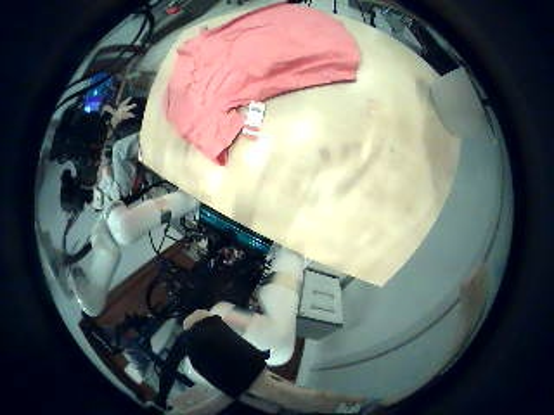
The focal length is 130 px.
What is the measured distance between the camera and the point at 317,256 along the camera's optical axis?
1.145 feet

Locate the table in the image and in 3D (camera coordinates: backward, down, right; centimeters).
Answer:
(347, 165), at (-25.5, -8.5, 16.3)

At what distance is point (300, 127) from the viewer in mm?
258

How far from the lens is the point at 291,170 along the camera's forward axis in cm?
29.5

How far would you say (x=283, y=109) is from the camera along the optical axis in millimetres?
254

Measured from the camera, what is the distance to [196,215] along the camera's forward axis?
1.641 feet

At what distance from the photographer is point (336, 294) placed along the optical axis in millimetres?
955

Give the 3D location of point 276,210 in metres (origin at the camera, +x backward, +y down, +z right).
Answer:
(-0.339, 0.016, 0.009)

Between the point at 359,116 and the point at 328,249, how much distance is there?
33.8 centimetres

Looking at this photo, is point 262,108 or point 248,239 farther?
point 248,239

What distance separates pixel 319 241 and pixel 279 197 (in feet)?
0.519

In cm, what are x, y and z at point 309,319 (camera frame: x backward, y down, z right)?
(-75.1, 86.3, 27.2)

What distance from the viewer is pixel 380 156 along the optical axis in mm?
225

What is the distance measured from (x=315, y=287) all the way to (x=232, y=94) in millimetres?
1376

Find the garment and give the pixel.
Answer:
[260, 70]

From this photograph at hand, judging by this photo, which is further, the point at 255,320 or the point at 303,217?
the point at 303,217

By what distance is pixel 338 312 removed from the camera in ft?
2.581

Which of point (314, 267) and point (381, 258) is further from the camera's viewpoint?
point (314, 267)

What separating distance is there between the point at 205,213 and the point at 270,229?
293mm
